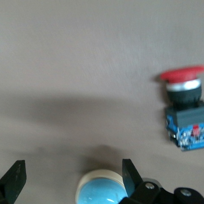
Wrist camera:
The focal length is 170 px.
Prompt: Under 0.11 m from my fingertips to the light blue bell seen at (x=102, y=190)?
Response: yes

